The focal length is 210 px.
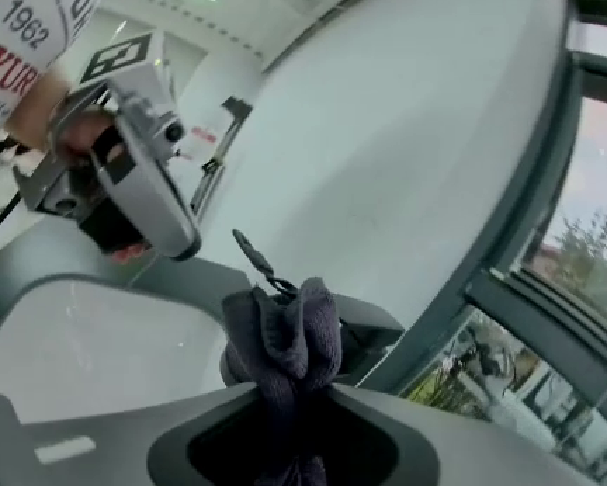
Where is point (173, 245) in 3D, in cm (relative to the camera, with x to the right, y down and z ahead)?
(-7.7, -0.1, 11.5)

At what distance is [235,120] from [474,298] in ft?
9.87

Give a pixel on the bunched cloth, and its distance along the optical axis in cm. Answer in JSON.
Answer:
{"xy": [284, 340], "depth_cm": 8.9}

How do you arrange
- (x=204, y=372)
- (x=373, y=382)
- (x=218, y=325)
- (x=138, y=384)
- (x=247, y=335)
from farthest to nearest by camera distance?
1. (x=373, y=382)
2. (x=218, y=325)
3. (x=204, y=372)
4. (x=138, y=384)
5. (x=247, y=335)

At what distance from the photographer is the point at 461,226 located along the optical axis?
376 millimetres

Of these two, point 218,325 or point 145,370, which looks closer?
point 145,370

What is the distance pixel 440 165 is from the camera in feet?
1.08

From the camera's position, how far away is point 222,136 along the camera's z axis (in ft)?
5.04

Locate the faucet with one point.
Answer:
(373, 322)

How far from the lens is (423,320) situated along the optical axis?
1.337 ft

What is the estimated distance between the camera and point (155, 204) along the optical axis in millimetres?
106

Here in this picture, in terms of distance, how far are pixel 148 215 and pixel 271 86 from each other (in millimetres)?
2467

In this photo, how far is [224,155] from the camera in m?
2.64

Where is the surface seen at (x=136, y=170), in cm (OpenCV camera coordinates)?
(-8.9, -4.3, 9.7)

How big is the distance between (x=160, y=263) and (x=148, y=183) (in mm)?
374

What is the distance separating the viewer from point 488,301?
367 millimetres

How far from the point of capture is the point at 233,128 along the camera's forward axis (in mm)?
2583

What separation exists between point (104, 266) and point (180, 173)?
1390mm

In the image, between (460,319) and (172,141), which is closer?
(172,141)
